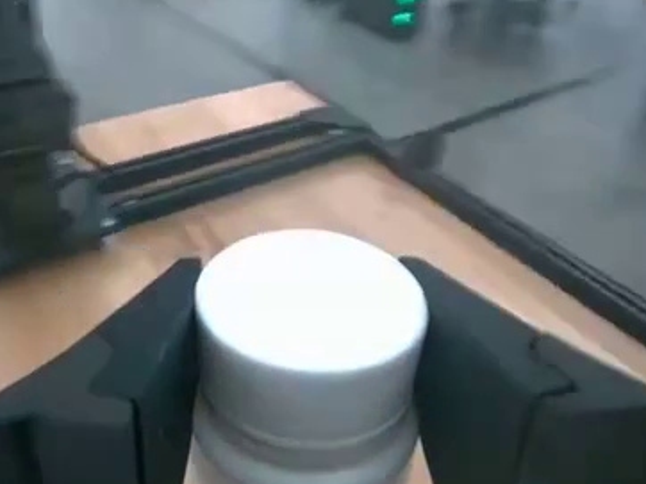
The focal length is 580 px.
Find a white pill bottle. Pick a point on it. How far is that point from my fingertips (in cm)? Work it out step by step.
Where the fingertips would meet: at (297, 296), depth ≈ 10.9 cm
White pill bottle: at (311, 315), depth ≈ 8.8 cm
Forward = object depth - fingertip depth = 8.8 - 10.9 = -2.1 cm
Right of the fingertips ≈ 0.0 cm
Down from the fingertips ≈ -0.1 cm
Total distance = √(forward² + right² + down²) = √((-2.1)² + 0.0² + (-0.1)²) = 2.1 cm
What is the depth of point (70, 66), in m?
2.672
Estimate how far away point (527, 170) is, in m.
2.236
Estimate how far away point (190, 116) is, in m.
0.680
